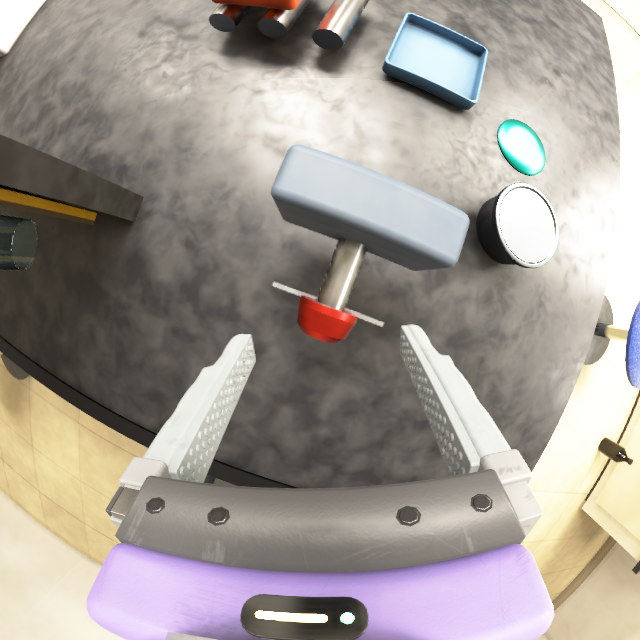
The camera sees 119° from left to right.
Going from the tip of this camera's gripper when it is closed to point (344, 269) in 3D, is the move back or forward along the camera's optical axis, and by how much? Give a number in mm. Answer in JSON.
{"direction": "forward", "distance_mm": 79}

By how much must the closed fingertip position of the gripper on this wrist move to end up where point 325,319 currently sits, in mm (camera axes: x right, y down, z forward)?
(1, -13, 72)

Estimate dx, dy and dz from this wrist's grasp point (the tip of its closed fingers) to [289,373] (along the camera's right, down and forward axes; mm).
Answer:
(-42, 54, 216)

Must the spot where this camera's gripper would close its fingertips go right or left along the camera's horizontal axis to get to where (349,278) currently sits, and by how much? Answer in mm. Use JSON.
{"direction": "right", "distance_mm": 21}

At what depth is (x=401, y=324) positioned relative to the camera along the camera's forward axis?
14.91 inches

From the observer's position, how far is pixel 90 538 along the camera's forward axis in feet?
4.487

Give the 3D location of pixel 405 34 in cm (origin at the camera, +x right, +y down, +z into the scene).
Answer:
(13.1, -43.9, 31.7)

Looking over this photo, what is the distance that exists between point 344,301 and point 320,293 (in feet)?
0.069

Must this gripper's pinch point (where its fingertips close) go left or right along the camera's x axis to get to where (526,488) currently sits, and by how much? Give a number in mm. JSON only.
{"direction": "right", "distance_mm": 48}

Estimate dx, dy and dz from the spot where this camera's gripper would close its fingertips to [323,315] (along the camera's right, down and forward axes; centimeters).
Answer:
(-0.1, -1.7, 7.1)

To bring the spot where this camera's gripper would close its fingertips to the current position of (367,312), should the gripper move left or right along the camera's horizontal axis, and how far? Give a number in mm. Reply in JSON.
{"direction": "right", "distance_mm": 55}

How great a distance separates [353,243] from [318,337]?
0.082 meters

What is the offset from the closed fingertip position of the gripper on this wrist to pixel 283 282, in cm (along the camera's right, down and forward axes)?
(-4.8, -5.8, 20.2)

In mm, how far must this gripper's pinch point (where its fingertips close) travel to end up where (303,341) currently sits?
213

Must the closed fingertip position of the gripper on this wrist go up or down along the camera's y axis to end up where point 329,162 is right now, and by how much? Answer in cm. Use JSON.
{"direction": "up", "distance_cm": 11.7}

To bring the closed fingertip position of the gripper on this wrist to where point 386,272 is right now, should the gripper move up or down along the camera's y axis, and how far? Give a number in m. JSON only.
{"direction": "up", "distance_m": 0.071}

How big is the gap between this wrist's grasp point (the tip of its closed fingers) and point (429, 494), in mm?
119

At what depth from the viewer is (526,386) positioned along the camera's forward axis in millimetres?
396

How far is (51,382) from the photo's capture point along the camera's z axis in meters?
0.375
